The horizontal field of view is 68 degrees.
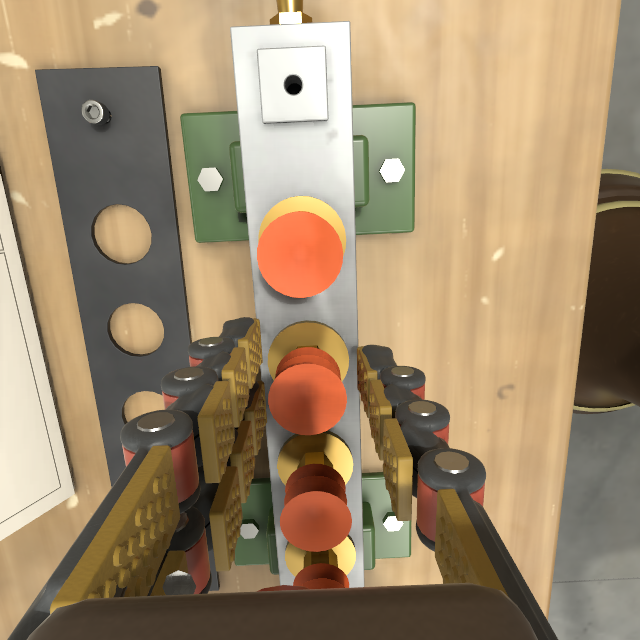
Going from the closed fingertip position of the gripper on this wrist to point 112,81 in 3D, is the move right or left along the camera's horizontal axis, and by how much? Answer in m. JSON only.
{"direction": "left", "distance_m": 0.091}

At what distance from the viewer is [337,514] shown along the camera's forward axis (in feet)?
0.585

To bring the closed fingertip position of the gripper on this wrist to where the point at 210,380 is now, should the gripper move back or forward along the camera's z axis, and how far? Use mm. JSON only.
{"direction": "back", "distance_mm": 43}

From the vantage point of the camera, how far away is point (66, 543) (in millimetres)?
291

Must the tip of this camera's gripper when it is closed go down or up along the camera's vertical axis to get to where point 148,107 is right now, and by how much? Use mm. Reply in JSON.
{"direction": "up", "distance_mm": 124}

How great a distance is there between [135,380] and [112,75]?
0.150 m

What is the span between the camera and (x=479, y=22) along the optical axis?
0.213 meters

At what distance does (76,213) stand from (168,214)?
1.77 inches

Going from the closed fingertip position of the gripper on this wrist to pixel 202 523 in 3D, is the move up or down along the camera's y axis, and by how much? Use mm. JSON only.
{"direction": "down", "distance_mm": 22}

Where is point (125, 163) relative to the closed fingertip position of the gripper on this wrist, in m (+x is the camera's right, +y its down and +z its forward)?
(-0.089, -0.100, 0.057)

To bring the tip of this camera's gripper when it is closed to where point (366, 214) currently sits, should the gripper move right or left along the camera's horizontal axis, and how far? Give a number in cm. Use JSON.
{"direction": "right", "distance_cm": 2.6}

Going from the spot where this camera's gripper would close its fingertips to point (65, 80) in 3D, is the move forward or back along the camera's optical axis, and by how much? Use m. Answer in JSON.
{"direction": "forward", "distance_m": 0.047}

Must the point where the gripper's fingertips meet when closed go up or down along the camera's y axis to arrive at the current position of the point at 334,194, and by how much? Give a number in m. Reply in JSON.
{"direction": "up", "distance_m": 0.073}

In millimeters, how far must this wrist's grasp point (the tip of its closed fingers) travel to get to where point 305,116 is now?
99

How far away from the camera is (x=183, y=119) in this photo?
0.217 m

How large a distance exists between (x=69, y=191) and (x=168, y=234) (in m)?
0.050

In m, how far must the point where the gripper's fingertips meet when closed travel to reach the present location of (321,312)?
0.039

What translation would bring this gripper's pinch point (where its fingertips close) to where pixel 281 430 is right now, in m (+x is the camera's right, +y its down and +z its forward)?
(-0.014, 0.024, 0.041)

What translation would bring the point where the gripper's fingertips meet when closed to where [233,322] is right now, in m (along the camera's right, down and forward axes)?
(-0.028, -0.025, 0.005)

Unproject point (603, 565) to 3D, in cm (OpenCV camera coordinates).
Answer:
(83.2, 72.1, 137.9)
